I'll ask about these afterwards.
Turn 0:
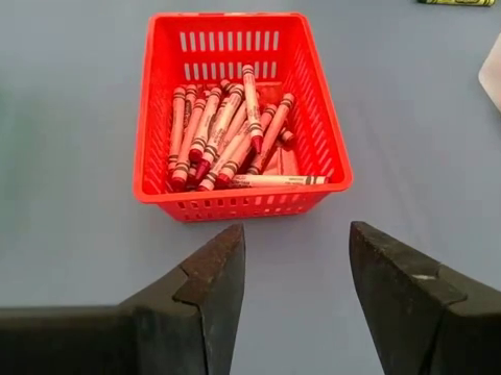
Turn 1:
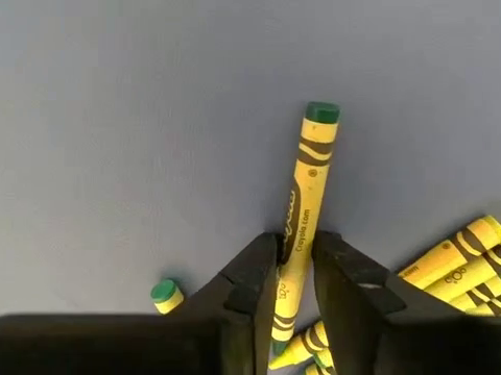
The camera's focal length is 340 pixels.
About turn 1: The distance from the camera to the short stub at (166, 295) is 10 centimetres.
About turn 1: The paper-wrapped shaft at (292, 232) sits 9 centimetres from the camera.
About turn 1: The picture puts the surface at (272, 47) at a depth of 7 centimetres.
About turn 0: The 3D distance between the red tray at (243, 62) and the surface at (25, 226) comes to 19 centimetres.
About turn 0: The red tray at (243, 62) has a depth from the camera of 27 centimetres.
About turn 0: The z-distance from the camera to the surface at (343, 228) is 22 centimetres.
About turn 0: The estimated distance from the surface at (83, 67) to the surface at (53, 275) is 18 centimetres.
